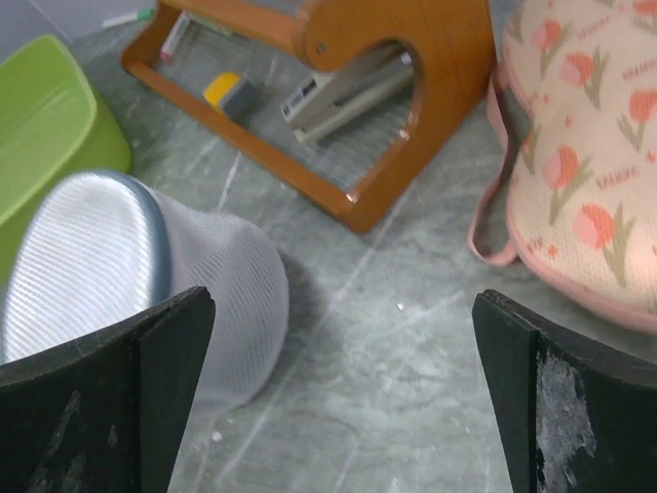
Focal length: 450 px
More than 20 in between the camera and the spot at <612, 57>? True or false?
False.
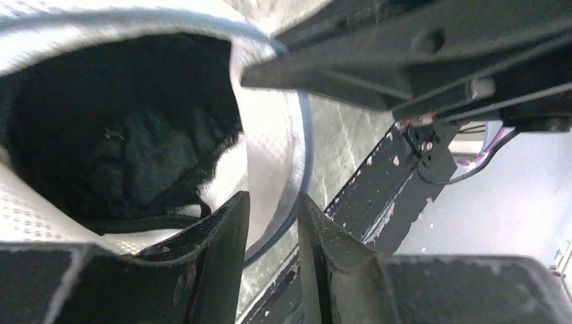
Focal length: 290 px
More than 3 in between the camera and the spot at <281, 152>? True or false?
True.
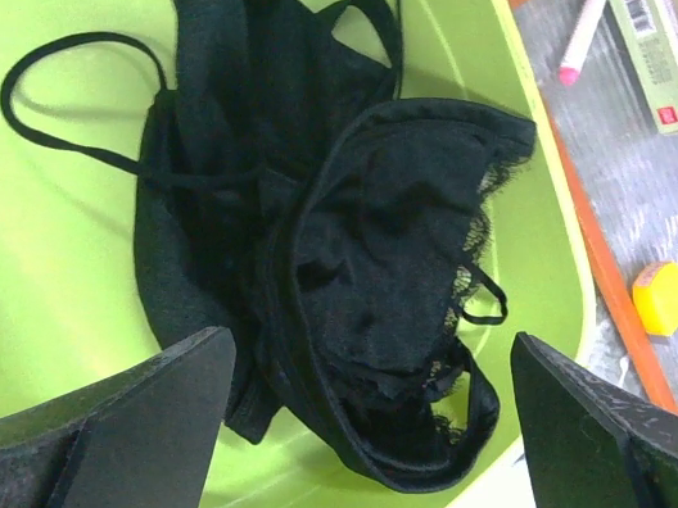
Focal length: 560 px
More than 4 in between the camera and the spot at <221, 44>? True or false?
True.
